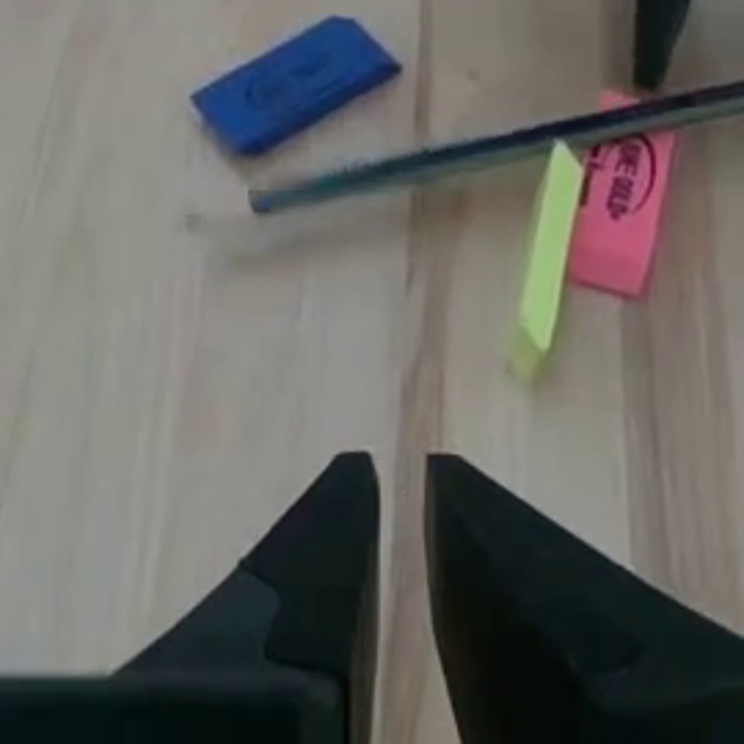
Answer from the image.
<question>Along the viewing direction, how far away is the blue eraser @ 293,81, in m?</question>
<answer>It's roughly 0.213 m from the lens.</answer>
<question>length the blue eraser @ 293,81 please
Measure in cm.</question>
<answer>Around 4.7 cm, longest side.</answer>
